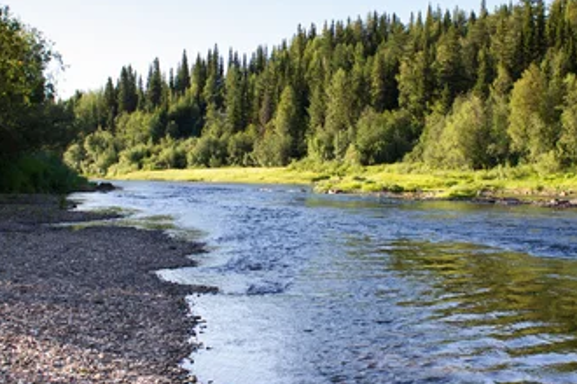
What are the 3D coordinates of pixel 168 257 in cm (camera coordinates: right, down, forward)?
(-407, 223, 2375)

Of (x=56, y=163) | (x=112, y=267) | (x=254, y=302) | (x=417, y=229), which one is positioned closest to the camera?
(x=254, y=302)

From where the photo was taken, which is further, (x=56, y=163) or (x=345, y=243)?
(x=56, y=163)

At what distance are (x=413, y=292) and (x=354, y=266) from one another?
15.8ft

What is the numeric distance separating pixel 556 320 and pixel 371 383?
612 centimetres

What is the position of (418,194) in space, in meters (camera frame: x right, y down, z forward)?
(11.86, 0.24, 61.70)

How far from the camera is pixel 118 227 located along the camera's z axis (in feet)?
106

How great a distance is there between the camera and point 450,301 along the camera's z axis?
663 inches

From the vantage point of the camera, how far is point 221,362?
11980 mm

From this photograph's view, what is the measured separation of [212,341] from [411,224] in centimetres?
2467

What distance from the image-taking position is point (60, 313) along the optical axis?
13772 millimetres

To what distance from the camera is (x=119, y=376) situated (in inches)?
405

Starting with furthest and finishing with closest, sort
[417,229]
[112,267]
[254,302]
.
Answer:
1. [417,229]
2. [112,267]
3. [254,302]

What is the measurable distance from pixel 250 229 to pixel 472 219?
13.2m

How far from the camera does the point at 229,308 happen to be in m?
16.4

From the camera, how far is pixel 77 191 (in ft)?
239

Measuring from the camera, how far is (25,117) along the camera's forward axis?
171 ft

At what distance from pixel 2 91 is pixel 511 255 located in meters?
37.1

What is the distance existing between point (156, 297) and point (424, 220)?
24308 mm

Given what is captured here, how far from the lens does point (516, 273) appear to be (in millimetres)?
20852

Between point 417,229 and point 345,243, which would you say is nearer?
point 345,243

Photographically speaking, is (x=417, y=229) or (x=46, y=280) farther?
(x=417, y=229)

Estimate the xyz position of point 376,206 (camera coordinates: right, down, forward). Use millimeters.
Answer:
(6472, 1080, 49741)
